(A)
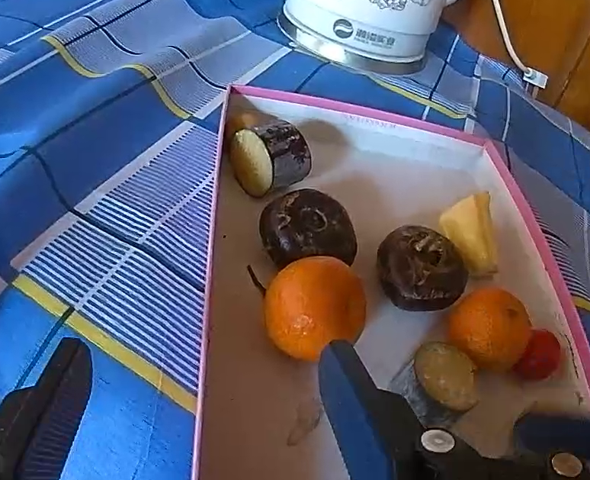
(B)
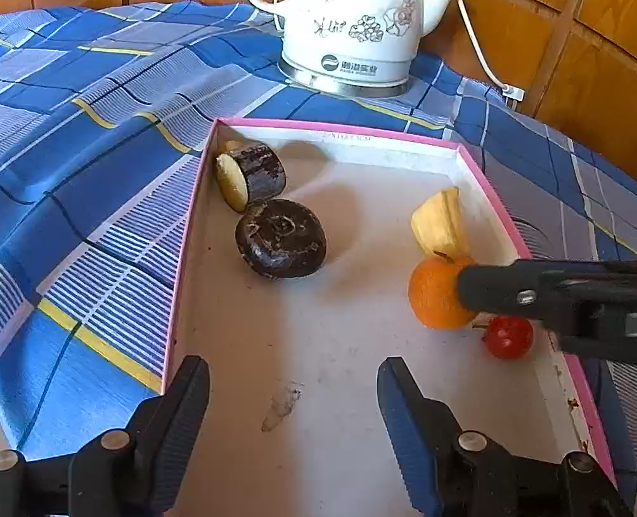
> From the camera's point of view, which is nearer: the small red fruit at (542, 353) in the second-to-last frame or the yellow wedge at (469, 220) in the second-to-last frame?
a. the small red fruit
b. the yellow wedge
a
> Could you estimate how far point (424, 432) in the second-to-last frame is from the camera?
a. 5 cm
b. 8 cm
b
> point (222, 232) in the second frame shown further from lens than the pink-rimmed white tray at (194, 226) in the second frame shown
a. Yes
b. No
a
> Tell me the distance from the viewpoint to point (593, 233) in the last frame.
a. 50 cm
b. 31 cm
b
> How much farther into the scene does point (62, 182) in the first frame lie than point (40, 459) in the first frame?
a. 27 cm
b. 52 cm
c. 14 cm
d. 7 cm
c
